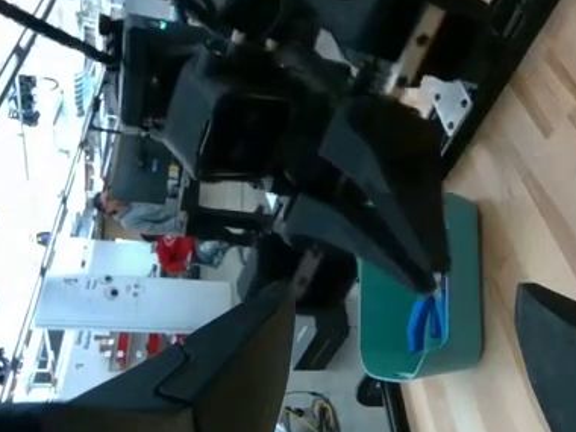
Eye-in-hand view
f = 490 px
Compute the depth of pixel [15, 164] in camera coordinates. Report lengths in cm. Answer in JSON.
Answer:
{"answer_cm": 461.7}
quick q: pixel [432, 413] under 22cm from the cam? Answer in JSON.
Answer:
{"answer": false}
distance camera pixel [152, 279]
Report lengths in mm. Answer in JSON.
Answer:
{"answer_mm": 5222}
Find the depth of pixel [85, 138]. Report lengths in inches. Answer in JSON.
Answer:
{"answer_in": 200.6}
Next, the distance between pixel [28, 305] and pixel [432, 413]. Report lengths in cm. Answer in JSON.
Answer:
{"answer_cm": 479.8}
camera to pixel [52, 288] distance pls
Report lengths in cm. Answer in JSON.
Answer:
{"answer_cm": 496.4}
